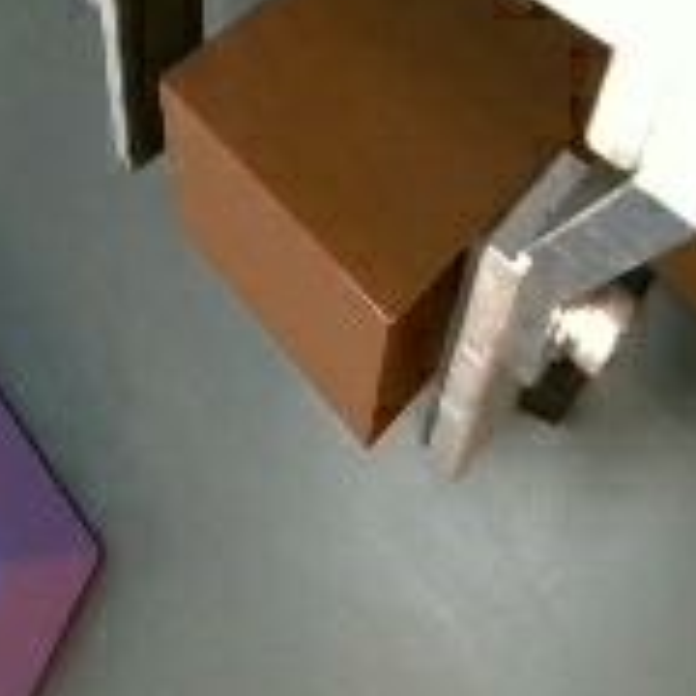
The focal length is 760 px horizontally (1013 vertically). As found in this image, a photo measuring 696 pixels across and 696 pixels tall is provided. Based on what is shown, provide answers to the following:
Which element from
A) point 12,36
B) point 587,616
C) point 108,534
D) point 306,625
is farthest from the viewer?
point 12,36

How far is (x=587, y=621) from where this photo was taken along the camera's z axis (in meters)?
0.20

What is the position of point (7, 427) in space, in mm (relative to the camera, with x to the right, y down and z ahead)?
(-124, 22, 262)

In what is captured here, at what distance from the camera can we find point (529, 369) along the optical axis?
124 millimetres

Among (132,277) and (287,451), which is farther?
(132,277)

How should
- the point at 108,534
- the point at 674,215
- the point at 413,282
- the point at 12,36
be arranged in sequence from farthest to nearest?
the point at 12,36, the point at 108,534, the point at 413,282, the point at 674,215

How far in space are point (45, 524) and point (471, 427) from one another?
16.1cm

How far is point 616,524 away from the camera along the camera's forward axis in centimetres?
19.6

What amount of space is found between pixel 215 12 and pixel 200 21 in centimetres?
10.2

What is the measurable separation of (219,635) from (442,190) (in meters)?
0.14

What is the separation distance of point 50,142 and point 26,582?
12.8 centimetres

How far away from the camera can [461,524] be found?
21.0 cm

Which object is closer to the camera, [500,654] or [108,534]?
[500,654]

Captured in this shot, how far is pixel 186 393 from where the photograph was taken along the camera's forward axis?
24.7 cm

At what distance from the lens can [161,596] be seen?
0.800ft

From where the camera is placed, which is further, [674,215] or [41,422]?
[41,422]

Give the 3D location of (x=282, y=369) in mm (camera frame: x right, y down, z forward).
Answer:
(-21, 5, 235)

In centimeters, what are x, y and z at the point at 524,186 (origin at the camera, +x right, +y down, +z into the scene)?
(2.6, -1.8, 12.1)

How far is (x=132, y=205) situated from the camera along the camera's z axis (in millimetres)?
262

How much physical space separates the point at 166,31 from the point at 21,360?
0.16 meters

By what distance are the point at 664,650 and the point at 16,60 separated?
0.27 metres

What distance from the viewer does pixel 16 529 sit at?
0.738ft

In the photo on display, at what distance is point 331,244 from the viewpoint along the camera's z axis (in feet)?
0.42
